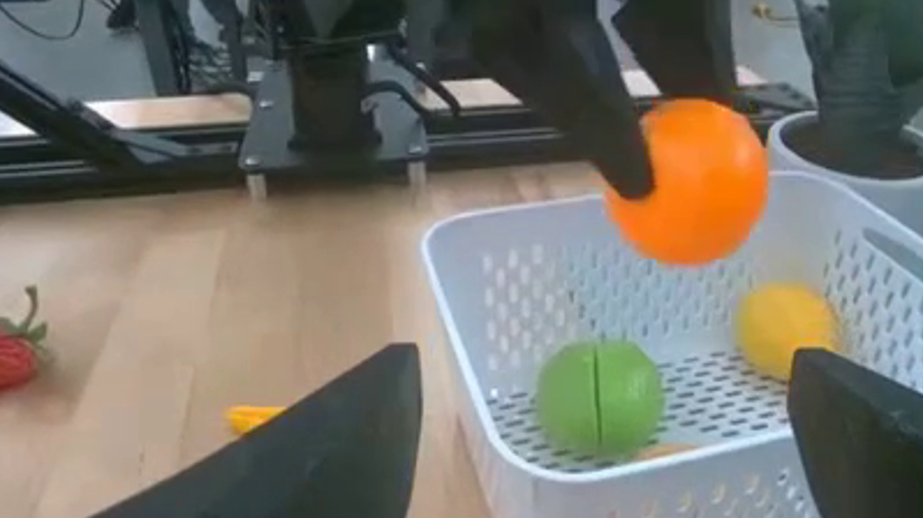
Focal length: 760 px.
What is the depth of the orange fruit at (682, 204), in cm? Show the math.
Actual span: about 5.2 cm
Edge pixels: (657, 256), (730, 110)
Span in pixels = sqrt((730 - 657)^2 + (256 - 110)^2) = 163 px
Distance = focal length * actual span / span in pixels = 760 * 5.2 / 163 = 24.2 cm
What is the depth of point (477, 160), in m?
0.553
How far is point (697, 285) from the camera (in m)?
0.366
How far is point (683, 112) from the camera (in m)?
0.238
